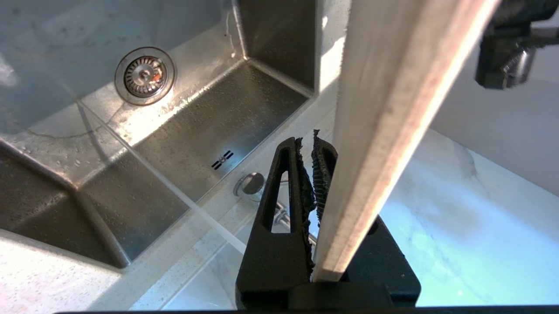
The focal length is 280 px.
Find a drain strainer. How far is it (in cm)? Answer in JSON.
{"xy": [144, 76], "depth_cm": 52.6}
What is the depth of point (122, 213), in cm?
51.5
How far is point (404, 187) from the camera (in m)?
0.62
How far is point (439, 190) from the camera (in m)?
0.61
